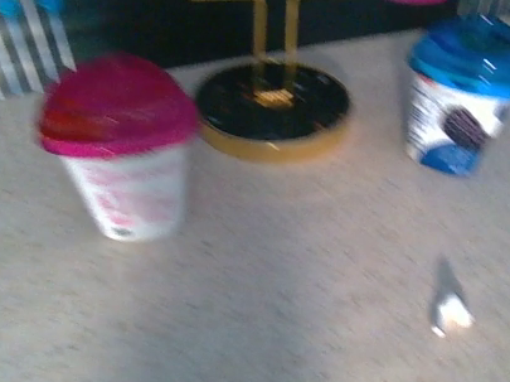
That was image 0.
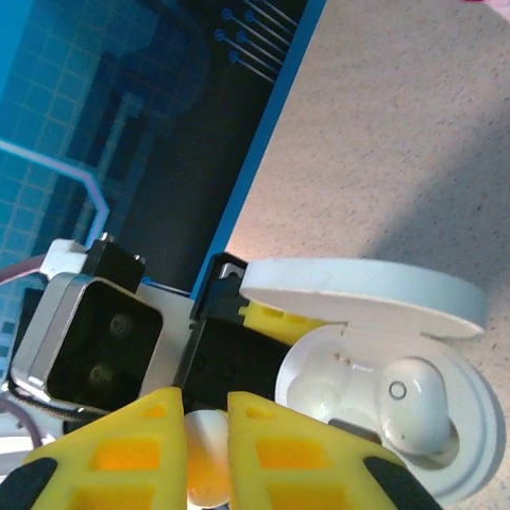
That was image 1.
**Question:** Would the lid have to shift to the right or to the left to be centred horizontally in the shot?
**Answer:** Left

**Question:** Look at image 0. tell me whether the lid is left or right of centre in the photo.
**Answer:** Left

